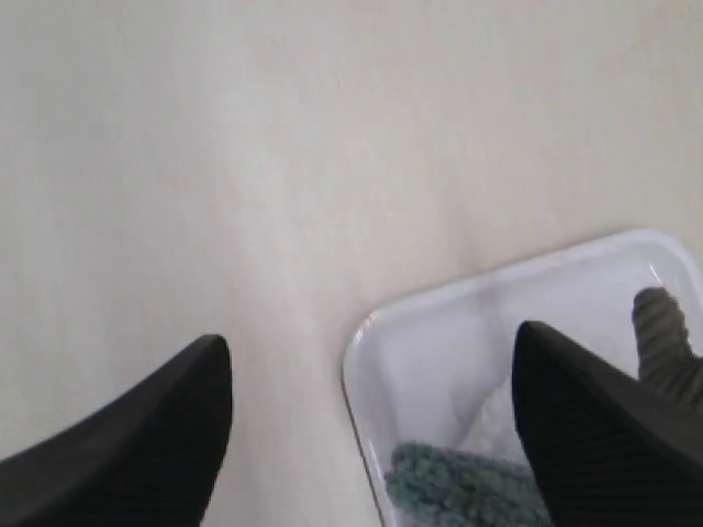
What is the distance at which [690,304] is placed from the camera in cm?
28.7

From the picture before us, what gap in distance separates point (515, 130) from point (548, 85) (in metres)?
0.033

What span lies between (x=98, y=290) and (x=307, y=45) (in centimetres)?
15.7

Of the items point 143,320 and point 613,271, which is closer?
point 143,320

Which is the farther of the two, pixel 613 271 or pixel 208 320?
pixel 613 271

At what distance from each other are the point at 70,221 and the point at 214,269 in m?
0.068

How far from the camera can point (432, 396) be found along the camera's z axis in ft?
0.878

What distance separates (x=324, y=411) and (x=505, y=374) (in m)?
0.093

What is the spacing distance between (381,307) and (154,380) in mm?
178

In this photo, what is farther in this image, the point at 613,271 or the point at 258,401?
the point at 613,271

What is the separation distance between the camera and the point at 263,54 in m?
0.274

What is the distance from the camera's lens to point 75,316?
0.815 feet

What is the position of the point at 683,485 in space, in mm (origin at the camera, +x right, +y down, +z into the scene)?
(37, 27, 61)

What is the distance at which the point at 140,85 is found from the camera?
0.862 ft

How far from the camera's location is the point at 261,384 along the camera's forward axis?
0.846 ft

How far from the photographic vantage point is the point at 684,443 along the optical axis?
0.225 ft

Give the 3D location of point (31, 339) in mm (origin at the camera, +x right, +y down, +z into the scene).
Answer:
(-143, 44, 245)

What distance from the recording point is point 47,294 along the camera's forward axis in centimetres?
24.8

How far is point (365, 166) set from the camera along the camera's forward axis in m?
0.277

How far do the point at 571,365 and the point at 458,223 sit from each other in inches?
7.49

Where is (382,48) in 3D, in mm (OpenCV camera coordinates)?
(17, -101, 285)
